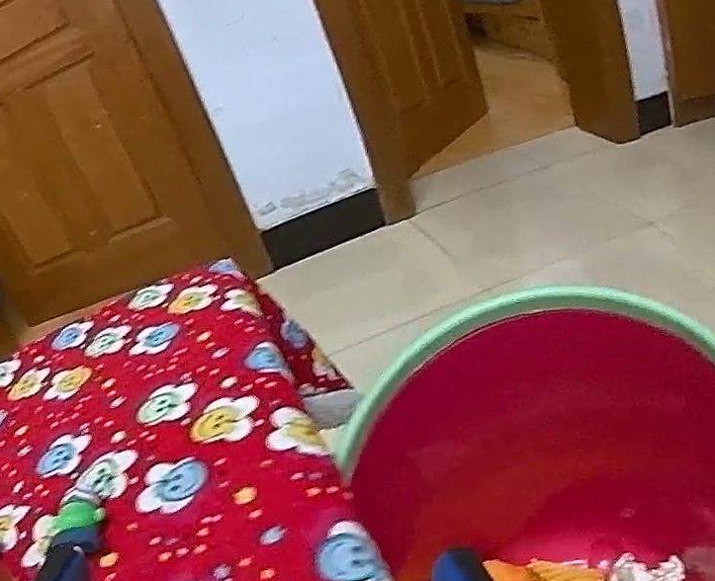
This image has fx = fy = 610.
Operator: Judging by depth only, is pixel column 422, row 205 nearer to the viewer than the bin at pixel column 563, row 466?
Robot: No
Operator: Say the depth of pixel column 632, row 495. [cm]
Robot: 39.2 centimeters
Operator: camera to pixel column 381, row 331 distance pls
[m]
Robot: 1.344 meters
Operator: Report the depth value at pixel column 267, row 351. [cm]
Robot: 36.9 centimeters
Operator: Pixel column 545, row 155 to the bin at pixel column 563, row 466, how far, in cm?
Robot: 171.9 centimeters
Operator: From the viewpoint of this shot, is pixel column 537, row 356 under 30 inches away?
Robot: Yes
